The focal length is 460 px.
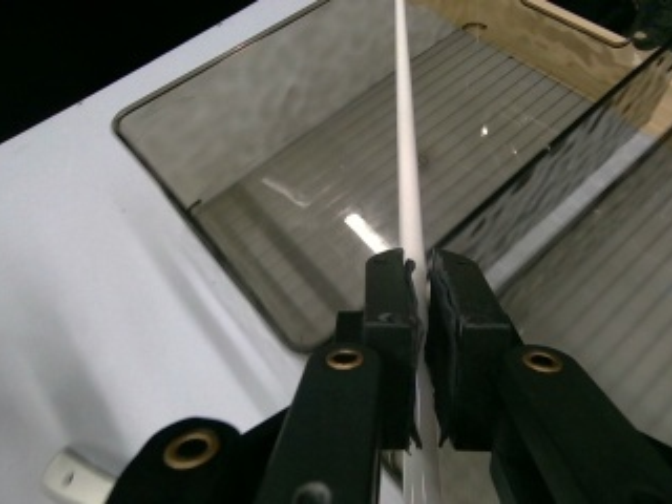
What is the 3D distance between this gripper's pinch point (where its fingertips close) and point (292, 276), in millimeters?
147

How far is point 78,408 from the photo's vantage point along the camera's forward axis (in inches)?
9.38

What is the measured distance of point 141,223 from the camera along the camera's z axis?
0.956 feet

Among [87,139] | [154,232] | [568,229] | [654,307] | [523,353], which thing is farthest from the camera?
[87,139]

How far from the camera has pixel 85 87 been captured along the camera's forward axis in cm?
39.4

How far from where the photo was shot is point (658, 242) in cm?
22.5

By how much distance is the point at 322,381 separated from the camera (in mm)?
64

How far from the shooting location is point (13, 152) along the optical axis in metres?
0.344

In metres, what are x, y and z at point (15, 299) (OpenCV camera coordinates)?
(-0.185, 0.028, 0.279)

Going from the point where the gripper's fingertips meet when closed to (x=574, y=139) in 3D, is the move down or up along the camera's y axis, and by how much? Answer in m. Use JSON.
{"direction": "up", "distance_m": 0.054}

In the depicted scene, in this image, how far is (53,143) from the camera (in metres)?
0.343

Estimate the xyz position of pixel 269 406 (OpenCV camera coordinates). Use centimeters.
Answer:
(-3.1, 7.4, 22.1)

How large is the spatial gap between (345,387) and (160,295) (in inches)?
8.81

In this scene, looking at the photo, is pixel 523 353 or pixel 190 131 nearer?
pixel 523 353

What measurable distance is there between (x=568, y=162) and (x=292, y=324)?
155 mm

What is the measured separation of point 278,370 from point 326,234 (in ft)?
0.261

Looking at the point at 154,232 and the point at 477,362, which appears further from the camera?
the point at 154,232

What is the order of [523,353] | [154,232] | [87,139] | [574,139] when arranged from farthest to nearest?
[87,139], [154,232], [574,139], [523,353]

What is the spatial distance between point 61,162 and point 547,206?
1.046ft

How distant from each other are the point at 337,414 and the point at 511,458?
0.029 meters

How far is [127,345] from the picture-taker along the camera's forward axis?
25.1 cm

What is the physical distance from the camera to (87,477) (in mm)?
216

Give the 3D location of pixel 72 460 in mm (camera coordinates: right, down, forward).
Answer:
(-123, 98, 222)

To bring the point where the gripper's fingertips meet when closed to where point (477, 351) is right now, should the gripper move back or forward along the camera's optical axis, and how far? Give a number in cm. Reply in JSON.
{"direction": "back", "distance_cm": 4.0}

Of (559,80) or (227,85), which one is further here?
(559,80)

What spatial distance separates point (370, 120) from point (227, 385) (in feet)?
0.601

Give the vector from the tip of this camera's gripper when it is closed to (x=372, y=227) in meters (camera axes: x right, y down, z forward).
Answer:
(0.004, -0.020, 0.147)
